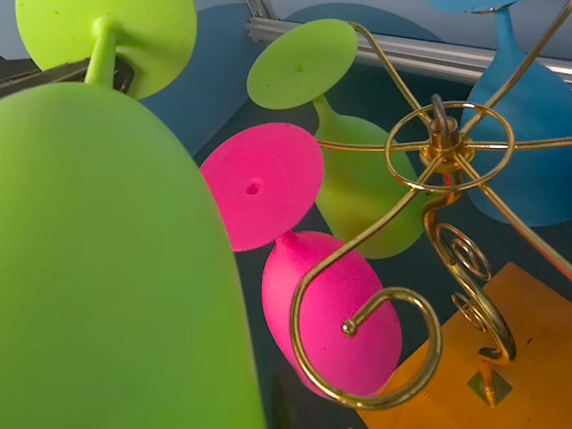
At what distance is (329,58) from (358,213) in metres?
0.125

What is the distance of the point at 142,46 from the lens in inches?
7.35

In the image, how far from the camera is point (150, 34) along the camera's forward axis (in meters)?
0.183

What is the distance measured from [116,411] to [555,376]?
1.555ft

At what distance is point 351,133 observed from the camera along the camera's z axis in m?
0.341

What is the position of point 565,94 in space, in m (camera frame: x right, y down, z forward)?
(0.182, -0.078, 0.324)

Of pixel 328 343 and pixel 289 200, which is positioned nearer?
pixel 289 200

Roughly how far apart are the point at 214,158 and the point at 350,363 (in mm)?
142

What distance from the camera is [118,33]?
0.179 meters

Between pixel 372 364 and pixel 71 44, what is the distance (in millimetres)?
244

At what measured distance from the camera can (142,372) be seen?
64mm

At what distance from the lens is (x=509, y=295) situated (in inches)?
19.64

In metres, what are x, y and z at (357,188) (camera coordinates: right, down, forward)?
(0.051, -0.021, 0.350)

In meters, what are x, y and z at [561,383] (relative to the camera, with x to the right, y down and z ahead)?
(0.227, 0.128, 0.447)

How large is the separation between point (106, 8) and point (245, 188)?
10.9 centimetres

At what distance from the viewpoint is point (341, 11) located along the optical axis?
2.509 ft

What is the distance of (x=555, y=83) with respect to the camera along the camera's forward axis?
1.060 feet

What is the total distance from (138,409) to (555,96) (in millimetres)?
340

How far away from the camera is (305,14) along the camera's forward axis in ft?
2.723
